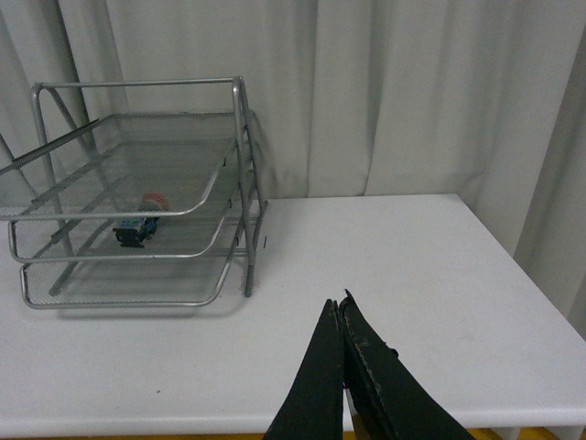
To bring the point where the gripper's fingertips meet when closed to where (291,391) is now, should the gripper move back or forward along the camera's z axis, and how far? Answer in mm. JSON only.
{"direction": "back", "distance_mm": 33}

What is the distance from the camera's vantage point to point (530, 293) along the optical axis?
483 millimetres

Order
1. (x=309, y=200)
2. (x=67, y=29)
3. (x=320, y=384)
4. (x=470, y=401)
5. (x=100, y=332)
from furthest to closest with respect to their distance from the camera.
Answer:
1. (x=309, y=200)
2. (x=67, y=29)
3. (x=100, y=332)
4. (x=470, y=401)
5. (x=320, y=384)

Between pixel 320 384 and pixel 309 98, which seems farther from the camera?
pixel 309 98

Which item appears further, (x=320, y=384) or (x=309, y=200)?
(x=309, y=200)

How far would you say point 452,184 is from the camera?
71.8 cm

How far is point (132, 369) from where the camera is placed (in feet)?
1.318

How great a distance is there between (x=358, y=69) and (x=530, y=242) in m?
0.462

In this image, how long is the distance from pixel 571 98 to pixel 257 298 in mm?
589

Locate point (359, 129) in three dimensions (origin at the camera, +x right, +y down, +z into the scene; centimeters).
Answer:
(11.9, -17.1, 65.7)

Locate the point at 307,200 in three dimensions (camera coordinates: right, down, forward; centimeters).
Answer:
(2.7, -4.8, 72.3)

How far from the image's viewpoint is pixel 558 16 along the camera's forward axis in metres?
0.528

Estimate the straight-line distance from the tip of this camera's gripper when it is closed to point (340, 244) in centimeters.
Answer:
50.0

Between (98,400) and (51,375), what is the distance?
2.87 inches

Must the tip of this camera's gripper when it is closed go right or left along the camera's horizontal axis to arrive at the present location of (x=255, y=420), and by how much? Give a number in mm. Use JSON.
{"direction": "left", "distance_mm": 44}

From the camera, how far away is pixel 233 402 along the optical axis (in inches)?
14.36

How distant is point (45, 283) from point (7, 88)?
350mm

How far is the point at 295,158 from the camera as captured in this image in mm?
693

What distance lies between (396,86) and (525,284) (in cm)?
36.4

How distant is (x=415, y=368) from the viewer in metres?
0.393

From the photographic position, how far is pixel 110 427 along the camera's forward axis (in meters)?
0.352

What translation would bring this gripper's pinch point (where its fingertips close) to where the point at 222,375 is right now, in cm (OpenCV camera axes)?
(-8.5, 14.0, 29.2)

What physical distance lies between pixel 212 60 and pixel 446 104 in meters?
0.403

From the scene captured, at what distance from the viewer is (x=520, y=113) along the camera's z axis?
607mm

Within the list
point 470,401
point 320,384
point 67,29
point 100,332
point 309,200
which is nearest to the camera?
point 320,384

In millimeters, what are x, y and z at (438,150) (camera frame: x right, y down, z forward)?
(268, -136, 673)
